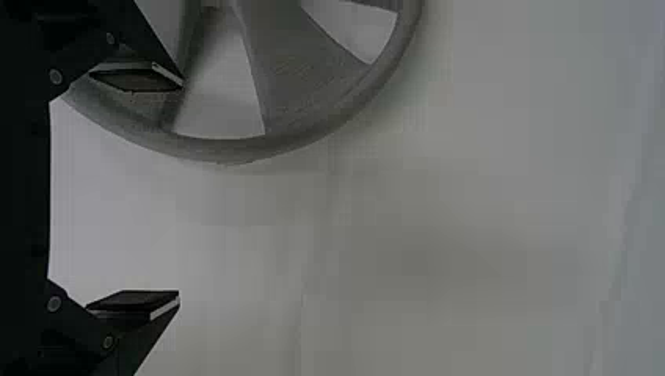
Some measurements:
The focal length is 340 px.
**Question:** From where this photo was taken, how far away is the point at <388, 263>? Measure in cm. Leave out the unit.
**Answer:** 29.6

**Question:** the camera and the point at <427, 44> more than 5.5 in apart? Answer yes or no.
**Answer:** Yes.

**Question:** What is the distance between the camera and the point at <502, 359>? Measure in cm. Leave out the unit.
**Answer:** 31.4

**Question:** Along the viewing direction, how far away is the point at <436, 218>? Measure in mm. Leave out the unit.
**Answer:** 297

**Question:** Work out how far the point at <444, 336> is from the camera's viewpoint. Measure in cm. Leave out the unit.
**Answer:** 30.7

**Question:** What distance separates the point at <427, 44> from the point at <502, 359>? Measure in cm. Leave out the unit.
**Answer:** 29.5

